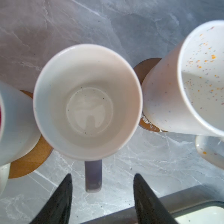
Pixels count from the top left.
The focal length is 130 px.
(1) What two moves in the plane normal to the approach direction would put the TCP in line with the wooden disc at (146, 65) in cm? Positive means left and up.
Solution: -6.9, +5.7
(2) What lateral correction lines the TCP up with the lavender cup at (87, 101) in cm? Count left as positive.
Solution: +2.1
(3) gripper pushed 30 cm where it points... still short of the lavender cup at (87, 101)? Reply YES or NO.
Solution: NO
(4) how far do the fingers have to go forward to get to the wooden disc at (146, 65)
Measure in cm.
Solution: 14.2
